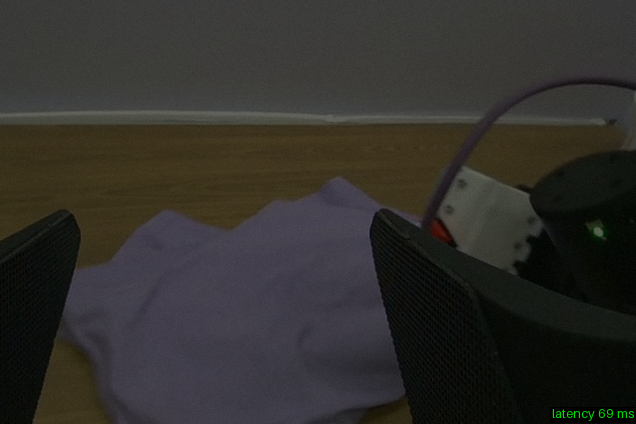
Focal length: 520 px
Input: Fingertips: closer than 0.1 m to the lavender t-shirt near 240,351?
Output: No.
